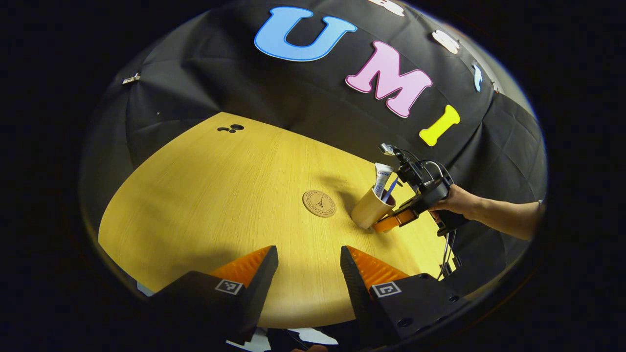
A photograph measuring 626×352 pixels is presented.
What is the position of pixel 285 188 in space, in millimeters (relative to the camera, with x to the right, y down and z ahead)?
(-66, 23, 369)

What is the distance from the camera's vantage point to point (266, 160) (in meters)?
0.425

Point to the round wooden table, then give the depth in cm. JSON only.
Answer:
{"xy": [210, 205], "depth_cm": 23.9}

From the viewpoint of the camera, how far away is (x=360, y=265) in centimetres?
10.8

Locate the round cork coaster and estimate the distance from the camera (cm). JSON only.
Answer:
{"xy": [320, 203], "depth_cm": 37.7}

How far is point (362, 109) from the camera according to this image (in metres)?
0.564

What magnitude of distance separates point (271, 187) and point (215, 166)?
0.149 meters

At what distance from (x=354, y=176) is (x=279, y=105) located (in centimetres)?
43.5

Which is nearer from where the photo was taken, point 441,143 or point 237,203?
point 237,203

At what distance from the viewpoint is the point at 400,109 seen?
1.797 ft

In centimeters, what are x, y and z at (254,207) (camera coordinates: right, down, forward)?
(-11.5, 5.9, 28.7)

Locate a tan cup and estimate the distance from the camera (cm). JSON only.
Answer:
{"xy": [368, 210], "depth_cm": 34.8}

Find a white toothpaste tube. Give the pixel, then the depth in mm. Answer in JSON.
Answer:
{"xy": [382, 177], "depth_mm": 348}

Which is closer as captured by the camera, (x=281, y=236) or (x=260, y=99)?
(x=281, y=236)

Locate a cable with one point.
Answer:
(446, 254)

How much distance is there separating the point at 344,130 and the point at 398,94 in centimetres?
31.2

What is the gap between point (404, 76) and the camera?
415 mm

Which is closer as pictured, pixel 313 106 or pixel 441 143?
pixel 313 106

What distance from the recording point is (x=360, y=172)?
0.630 meters

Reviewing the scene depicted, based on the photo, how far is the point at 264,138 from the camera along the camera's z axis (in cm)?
52.3

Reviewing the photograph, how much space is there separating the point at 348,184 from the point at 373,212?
0.190 m

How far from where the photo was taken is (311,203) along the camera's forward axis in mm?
364
